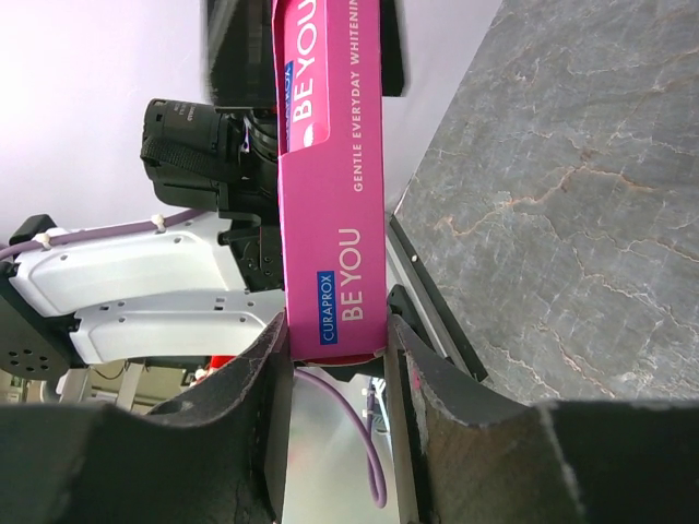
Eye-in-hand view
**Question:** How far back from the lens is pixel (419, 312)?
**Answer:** As far as I can tell, pixel (419, 312) is 48.5 centimeters from the camera.

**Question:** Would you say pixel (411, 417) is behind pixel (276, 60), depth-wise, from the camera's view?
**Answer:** No.

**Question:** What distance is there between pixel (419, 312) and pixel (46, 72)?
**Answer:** The segment joining pixel (419, 312) and pixel (46, 72) has a length of 56.3 centimeters.

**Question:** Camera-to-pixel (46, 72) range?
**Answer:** In camera coordinates, pixel (46, 72) has a depth of 54.6 centimeters.

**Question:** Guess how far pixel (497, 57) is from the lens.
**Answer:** The estimated depth of pixel (497, 57) from the camera is 49.1 centimeters.

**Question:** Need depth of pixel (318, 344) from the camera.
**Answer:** The distance between the lens and pixel (318, 344) is 13.2 centimeters.

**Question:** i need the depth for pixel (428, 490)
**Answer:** In camera coordinates, pixel (428, 490) has a depth of 7.9 centimeters.

